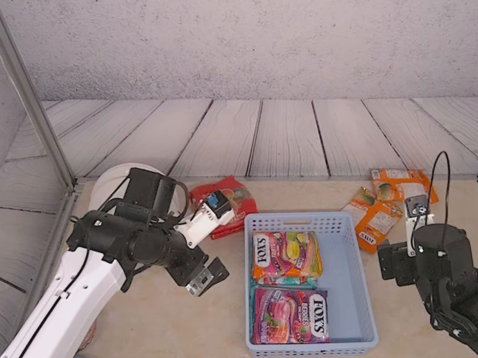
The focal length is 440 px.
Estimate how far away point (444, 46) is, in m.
0.972
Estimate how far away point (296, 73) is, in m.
1.021
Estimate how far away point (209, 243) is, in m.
1.092
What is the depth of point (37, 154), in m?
1.123
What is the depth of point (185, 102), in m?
1.079
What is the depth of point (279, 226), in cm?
106.7
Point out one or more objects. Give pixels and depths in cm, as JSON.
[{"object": "purple Fox's candy bag", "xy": [280, 316], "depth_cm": 88.3}, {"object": "orange multicolour Fox's candy bag", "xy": [278, 257], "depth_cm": 101.7}]
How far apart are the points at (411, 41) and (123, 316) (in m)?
0.874
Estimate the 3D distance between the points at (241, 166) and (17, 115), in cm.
56.6
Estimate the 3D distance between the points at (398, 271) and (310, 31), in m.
0.549
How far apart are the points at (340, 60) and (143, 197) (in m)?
0.627
